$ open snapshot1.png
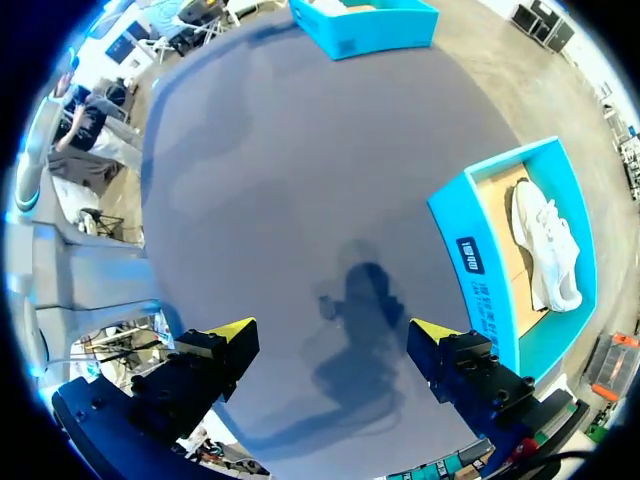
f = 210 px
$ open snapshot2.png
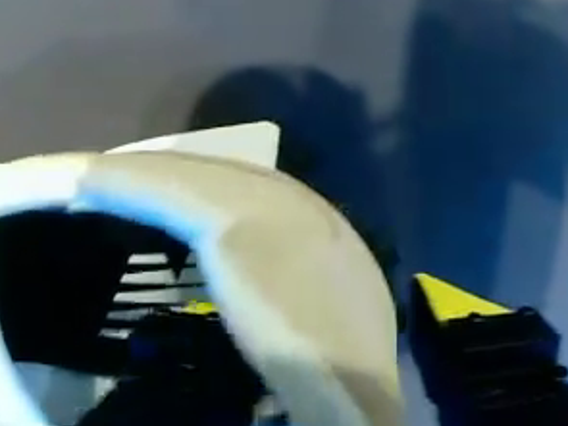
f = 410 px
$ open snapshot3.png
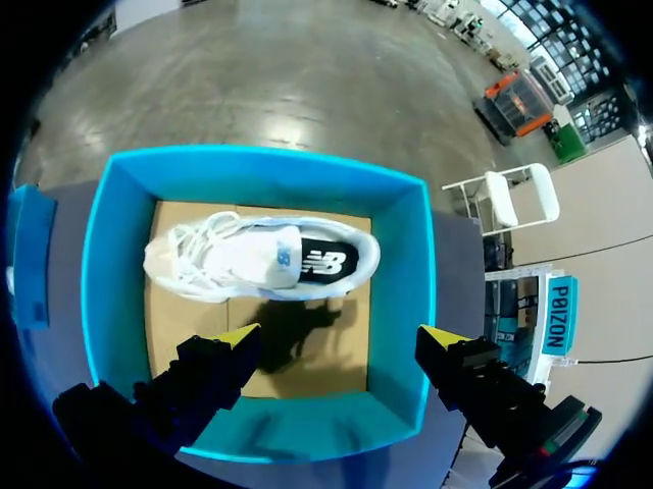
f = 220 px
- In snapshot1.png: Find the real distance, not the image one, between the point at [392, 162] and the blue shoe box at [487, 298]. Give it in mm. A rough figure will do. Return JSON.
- {"estimate_mm": 274}
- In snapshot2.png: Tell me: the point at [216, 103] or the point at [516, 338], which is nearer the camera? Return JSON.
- {"estimate": "point at [516, 338]"}
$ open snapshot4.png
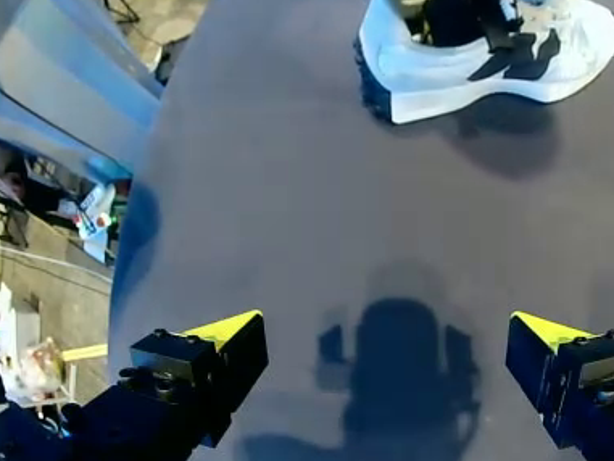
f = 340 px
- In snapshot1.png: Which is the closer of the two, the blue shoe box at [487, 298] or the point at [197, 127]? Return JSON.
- {"estimate": "blue shoe box at [487, 298]"}
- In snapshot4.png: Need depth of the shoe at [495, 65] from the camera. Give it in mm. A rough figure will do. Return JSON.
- {"estimate_mm": 218}
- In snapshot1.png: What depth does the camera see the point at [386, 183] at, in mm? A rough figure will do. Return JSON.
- {"estimate_mm": 343}
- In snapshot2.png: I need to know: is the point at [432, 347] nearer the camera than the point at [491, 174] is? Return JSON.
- {"estimate": true}
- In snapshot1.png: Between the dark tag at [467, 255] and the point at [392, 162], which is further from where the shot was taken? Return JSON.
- {"estimate": "point at [392, 162]"}
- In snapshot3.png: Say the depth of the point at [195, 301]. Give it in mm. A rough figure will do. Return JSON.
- {"estimate_mm": 241}
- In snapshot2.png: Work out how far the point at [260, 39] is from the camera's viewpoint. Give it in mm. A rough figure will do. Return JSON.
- {"estimate_mm": 149}
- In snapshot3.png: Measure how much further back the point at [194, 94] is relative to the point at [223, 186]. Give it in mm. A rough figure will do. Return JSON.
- {"estimate_mm": 777}
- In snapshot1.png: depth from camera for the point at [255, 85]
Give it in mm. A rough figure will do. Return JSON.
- {"estimate_mm": 384}
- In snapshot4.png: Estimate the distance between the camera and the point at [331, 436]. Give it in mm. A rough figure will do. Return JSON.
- {"estimate_mm": 267}
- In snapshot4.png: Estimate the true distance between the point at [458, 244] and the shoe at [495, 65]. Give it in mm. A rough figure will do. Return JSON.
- {"estimate_mm": 155}
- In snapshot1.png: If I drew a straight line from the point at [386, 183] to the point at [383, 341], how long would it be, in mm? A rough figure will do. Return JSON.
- {"estimate_mm": 274}
